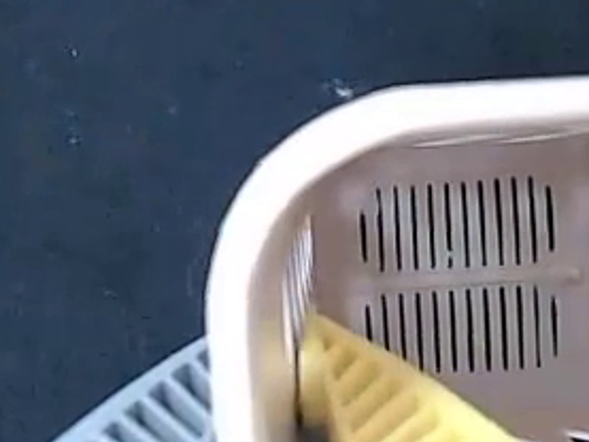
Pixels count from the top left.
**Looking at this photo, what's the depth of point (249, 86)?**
approximately 0.199 m

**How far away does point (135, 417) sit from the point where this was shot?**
approximately 0.110 m

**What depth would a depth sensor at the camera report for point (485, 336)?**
approximately 0.198 m

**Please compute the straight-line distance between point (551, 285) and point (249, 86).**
approximately 0.074 m

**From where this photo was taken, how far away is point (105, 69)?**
approximately 0.199 m

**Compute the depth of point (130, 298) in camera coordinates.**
approximately 0.203 m

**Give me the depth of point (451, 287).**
approximately 0.197 m

